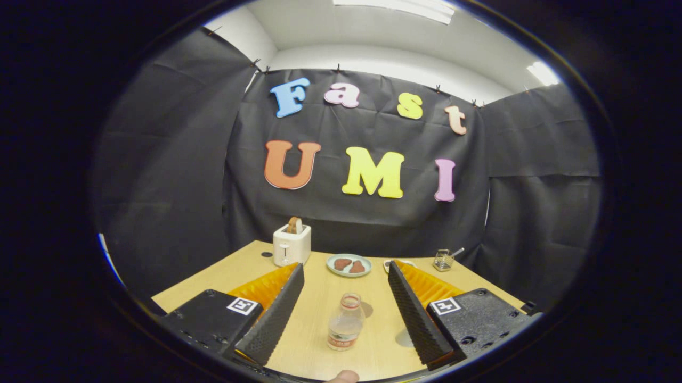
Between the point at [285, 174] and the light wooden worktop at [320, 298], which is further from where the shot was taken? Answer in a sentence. Out of the light wooden worktop at [320, 298] and the point at [285, 174], the one further from the camera is the point at [285, 174].
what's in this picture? a fisheye view of a gripper over a wooden table with a toaster, a plate of food and a bottle on it, in front of a black curtain with colourful letters.
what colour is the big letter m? it's yellow.
